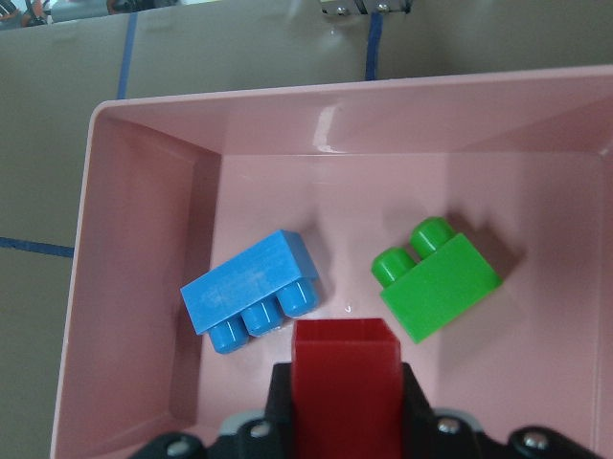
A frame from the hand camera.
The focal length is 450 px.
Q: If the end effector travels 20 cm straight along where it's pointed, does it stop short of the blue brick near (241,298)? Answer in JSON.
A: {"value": false}
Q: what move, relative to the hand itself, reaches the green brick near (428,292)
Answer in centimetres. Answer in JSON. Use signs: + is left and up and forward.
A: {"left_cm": -6.0, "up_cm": 0.8, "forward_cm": 11.0}
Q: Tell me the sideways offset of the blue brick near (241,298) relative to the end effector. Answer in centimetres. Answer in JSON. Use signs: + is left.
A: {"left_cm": 6.0}
